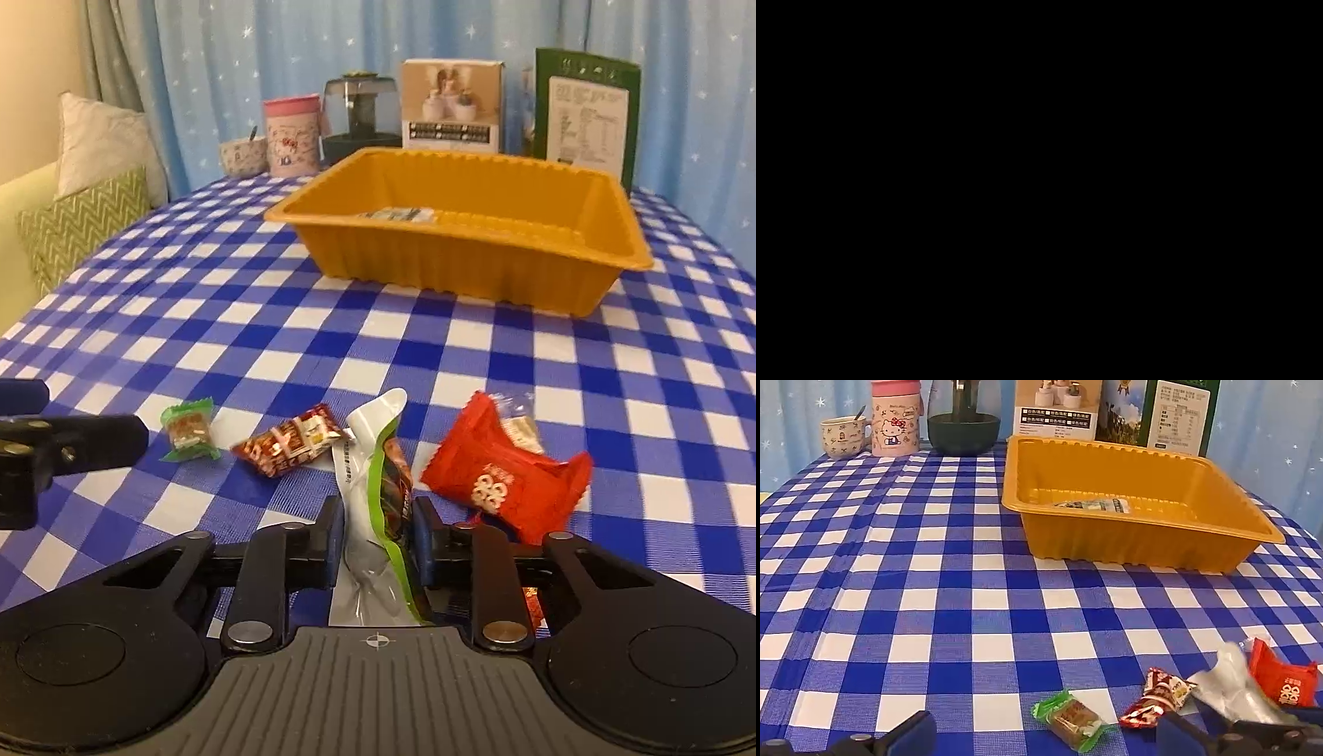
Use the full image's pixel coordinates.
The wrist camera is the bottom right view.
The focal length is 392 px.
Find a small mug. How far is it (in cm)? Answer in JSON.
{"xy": [845, 436], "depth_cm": 55.3}
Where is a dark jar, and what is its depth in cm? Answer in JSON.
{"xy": [965, 407], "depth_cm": 57.9}
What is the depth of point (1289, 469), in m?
0.81
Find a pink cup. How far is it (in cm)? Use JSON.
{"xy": [897, 416], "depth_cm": 55.3}
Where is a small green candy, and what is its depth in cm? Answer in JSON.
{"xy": [1072, 718], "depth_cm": 20.7}
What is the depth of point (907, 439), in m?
0.58
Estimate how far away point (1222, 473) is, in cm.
44.0
